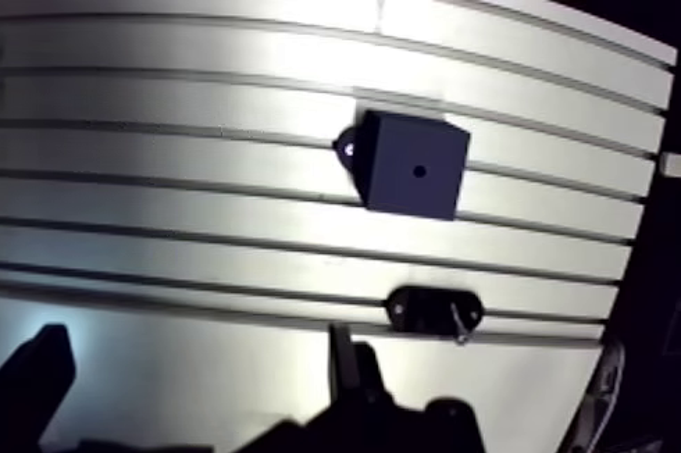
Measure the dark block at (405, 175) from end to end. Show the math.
Actual span ≈ 7.7 cm
Endpoints: (400, 213), (415, 116)
Span in pixels = sqrt((415 - 400)^2 + (213 - 116)^2) = 98 px
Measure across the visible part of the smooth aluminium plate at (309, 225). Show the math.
Actual span ≈ 4.5 cm
Endpoints: (268, 245), (272, 199)
Span in pixels = sqrt((272 - 268)^2 + (245 - 199)^2) = 46 px
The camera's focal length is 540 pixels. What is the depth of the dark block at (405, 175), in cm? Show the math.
Depth = focal length * actual span / span in pixels = 540 * 7.7 / 98 = 42.4 cm
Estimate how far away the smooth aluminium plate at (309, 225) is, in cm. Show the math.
Depth = focal length * actual span / span in pixels = 540 * 4.5 / 46 = 52.8 cm
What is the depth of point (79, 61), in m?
0.42
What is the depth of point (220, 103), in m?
0.45
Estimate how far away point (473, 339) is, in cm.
54.1
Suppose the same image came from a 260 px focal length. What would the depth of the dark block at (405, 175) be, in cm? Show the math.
Depth = focal length * actual span / span in pixels = 260 * 7.7 / 98 = 20.4 cm
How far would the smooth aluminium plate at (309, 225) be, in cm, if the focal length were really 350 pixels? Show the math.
Depth = focal length * actual span / span in pixels = 350 * 4.5 / 46 = 34.2 cm
